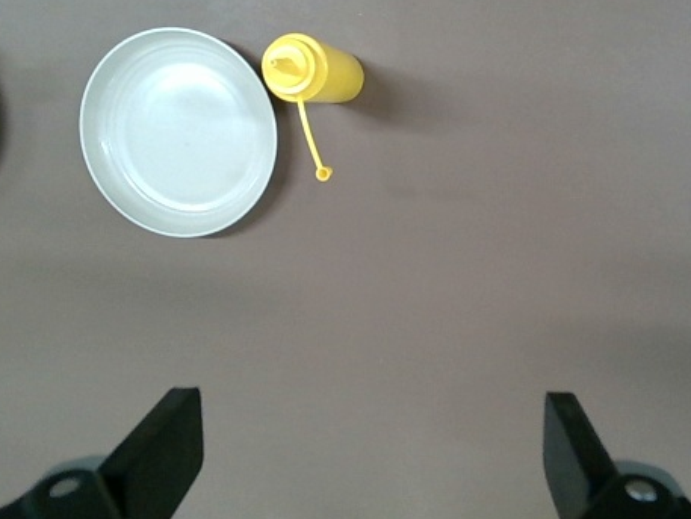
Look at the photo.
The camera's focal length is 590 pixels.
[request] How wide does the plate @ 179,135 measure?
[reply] 196 mm
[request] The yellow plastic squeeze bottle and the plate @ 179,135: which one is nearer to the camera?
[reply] The yellow plastic squeeze bottle
